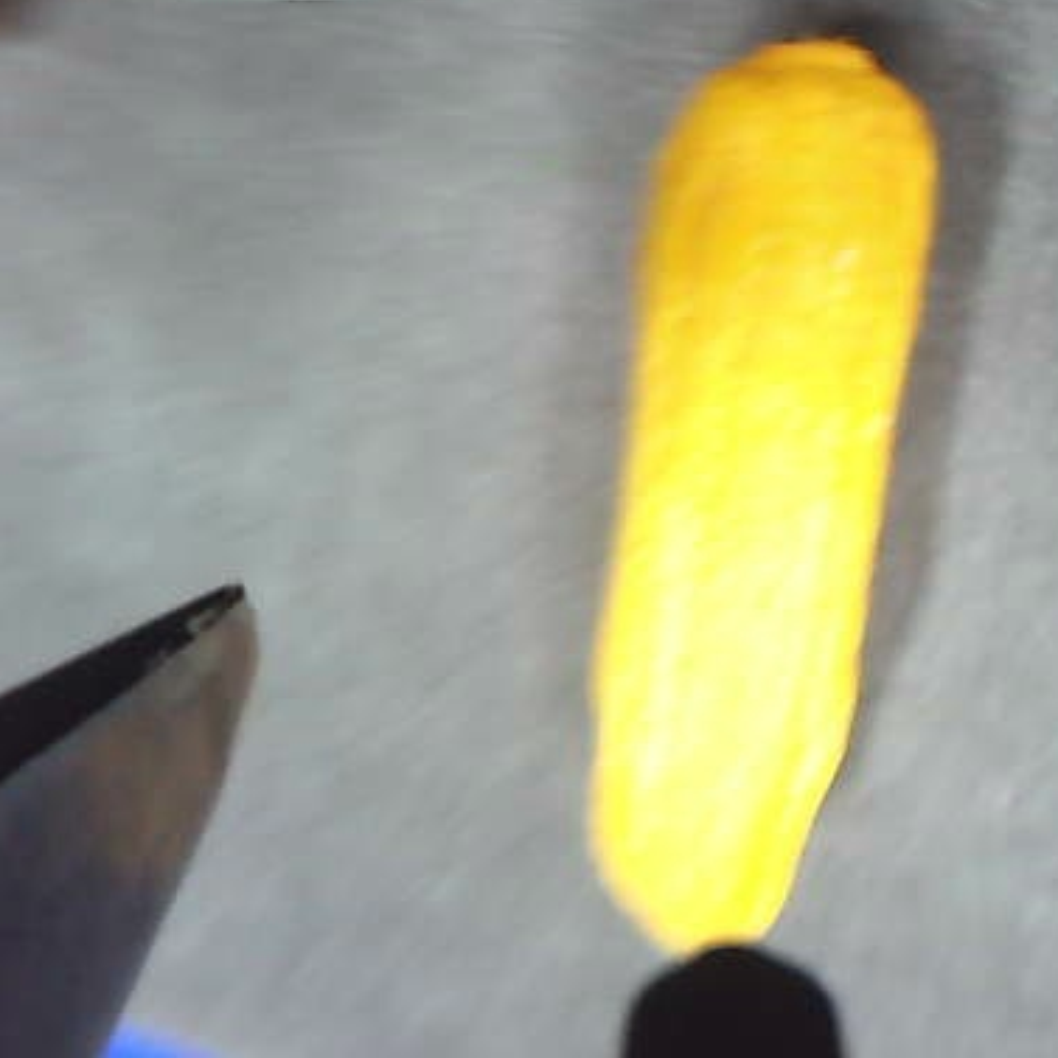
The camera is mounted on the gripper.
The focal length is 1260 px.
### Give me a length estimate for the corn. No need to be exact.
about 13 centimetres

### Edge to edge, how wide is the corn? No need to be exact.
about 4 centimetres

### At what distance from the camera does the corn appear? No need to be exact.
about 17 centimetres

